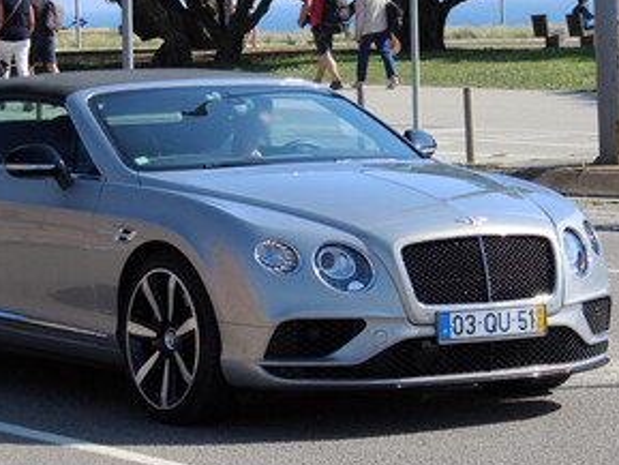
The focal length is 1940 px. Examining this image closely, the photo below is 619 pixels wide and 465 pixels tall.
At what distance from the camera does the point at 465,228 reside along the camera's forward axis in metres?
7.81

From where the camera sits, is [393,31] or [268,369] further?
[393,31]

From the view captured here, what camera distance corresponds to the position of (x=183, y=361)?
26.1 feet

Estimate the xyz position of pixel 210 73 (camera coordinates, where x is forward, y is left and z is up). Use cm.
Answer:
(952, 48, 78)

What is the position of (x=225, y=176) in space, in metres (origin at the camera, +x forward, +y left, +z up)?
(8.33, 0.36, 0.24)

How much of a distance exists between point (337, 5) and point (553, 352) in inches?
868

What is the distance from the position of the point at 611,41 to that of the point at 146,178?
33.7 feet

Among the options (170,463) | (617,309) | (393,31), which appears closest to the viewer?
(170,463)

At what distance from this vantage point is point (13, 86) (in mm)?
9483

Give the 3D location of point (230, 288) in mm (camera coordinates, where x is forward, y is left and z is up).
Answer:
(7663, 313, -220)

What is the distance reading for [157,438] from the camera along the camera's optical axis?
7.87 metres

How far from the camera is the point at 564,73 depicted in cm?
3550

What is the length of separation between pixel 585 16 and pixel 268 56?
17683mm

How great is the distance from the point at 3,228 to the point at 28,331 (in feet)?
1.68

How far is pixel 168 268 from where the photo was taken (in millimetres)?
7944

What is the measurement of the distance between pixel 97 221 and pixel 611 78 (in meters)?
10.3

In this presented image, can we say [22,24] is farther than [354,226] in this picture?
Yes

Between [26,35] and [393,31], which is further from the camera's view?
[393,31]

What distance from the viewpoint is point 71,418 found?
8368mm

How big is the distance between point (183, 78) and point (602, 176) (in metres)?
9.30

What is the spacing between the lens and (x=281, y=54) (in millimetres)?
45779

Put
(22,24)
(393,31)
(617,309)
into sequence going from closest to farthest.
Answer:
(617,309), (22,24), (393,31)

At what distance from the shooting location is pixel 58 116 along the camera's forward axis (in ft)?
29.7
